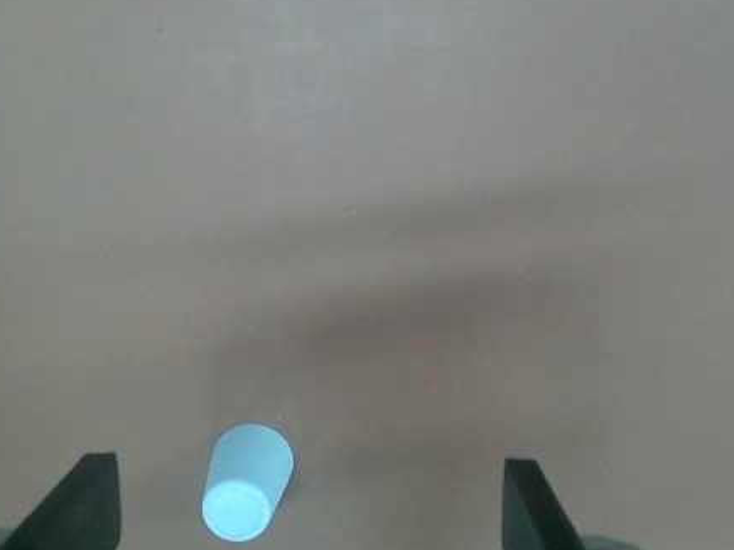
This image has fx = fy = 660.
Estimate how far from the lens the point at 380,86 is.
0.542 m
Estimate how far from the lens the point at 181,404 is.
0.611 m
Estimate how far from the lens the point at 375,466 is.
0.628 m
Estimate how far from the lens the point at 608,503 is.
0.640 m
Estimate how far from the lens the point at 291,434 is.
0.619 m
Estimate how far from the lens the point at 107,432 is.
0.618 m
